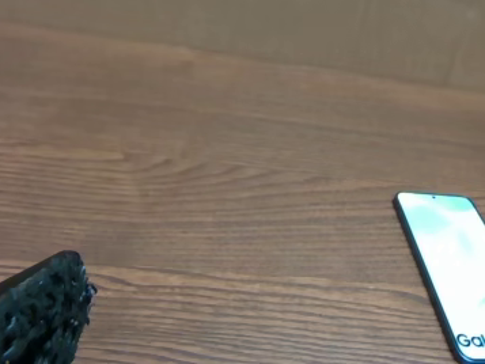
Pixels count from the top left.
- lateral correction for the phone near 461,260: right
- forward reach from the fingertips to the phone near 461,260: 0.186 m
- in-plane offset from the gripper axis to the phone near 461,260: right by 0.121 m, then down by 0.173 m
